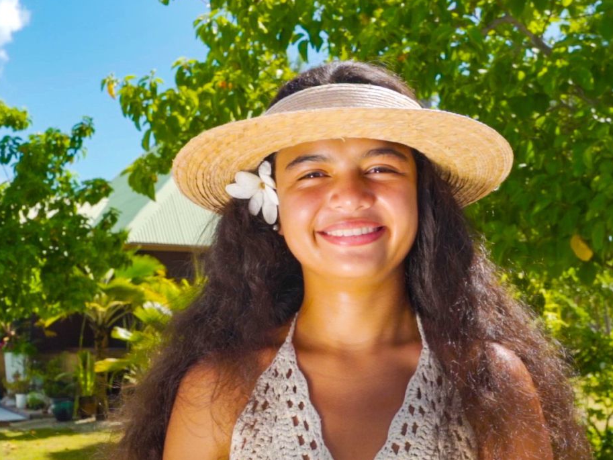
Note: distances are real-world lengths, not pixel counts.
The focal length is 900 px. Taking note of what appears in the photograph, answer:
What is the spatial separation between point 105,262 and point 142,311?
173 cm

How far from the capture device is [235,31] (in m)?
6.31

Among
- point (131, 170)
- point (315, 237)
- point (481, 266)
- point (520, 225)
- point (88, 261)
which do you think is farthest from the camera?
point (88, 261)

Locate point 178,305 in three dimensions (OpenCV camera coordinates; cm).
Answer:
(-50, 29, 354)

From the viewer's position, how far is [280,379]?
222 cm

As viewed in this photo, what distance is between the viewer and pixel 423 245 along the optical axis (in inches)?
92.6

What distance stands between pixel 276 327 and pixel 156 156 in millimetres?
5929

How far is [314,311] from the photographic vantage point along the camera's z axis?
2.29m

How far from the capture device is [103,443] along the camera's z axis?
2.76 metres

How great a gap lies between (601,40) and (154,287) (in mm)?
9587

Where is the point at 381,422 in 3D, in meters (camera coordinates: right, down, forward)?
(0.18, 0.46, 2.17)

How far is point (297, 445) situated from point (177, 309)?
106 centimetres

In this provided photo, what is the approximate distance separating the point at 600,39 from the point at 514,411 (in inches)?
133

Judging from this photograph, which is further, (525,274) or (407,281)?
(525,274)

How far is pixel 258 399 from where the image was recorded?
220 cm

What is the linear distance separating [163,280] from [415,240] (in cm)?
1151

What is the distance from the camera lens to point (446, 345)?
2.28 m

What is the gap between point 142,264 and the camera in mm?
15765

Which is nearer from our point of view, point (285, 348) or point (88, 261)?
point (285, 348)

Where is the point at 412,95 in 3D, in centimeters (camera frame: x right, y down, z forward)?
(28, -36, 239)

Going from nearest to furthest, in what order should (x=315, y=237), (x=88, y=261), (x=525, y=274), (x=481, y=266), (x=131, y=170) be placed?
(x=315, y=237), (x=481, y=266), (x=525, y=274), (x=131, y=170), (x=88, y=261)

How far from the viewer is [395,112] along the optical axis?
6.86ft

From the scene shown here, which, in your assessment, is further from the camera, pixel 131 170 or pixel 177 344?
pixel 131 170
